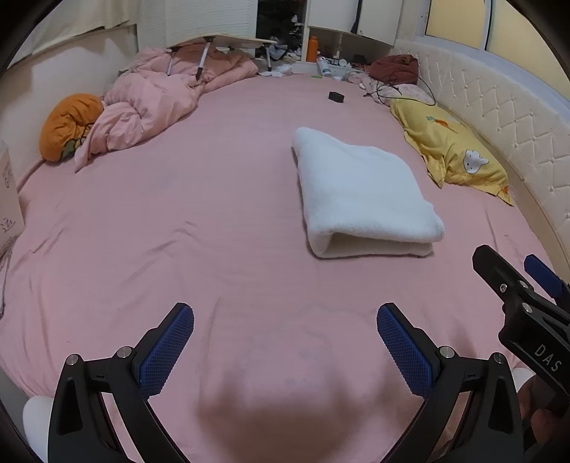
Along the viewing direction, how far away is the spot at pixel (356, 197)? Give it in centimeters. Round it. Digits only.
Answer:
30
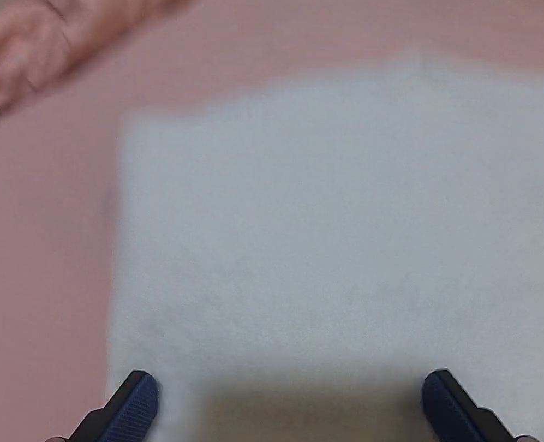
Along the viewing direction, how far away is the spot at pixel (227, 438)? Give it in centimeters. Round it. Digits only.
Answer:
10
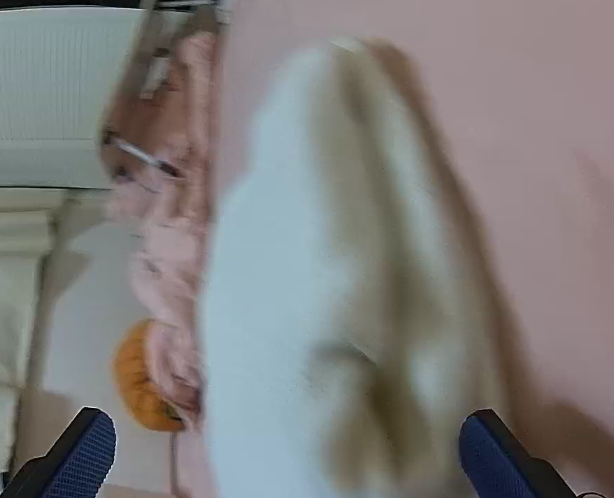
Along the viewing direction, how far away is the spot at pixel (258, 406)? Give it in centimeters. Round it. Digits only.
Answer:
21
